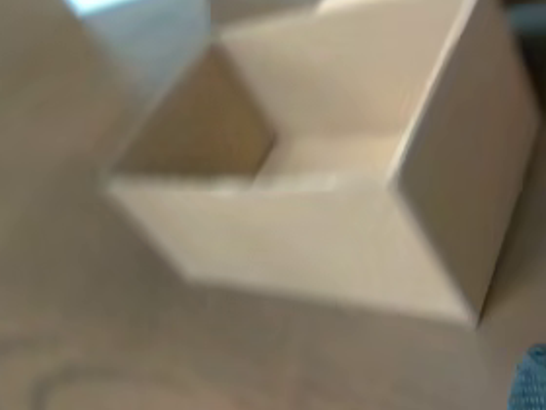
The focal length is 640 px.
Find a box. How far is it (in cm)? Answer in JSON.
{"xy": [303, 219], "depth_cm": 28.1}
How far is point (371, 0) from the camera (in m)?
0.346
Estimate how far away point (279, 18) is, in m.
0.394
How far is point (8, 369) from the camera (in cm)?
46.2
